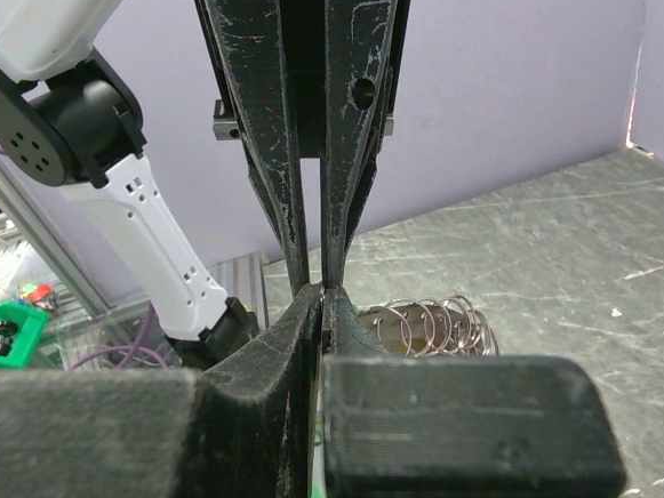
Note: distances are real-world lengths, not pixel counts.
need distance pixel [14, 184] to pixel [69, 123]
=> 0.42 metres.
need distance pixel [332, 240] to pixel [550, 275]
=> 0.56 metres.
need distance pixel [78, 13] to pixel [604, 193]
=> 0.76 metres.
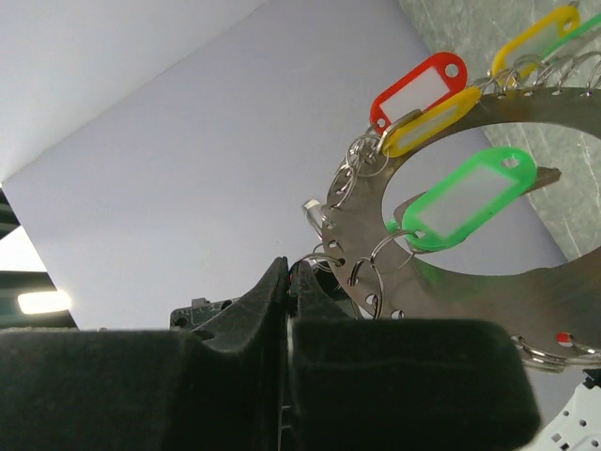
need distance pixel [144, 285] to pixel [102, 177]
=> 0.24 metres.
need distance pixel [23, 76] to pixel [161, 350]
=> 0.76 metres.
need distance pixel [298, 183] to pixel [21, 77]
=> 0.49 metres.
